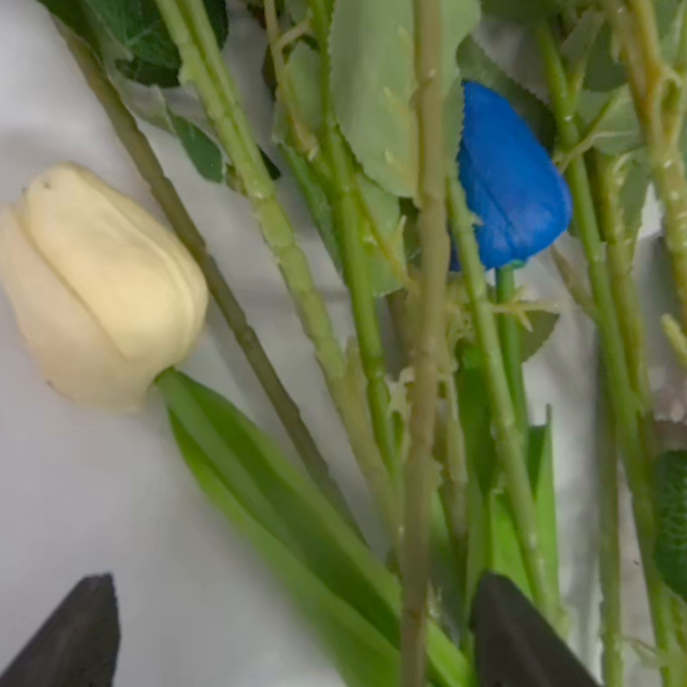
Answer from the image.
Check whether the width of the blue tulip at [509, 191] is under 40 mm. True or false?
True.
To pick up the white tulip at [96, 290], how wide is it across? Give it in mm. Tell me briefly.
38 mm or so.
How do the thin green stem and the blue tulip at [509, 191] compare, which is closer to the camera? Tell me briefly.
It looks like the thin green stem is nearer.
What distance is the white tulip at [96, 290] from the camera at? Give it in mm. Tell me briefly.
100 mm, roughly.
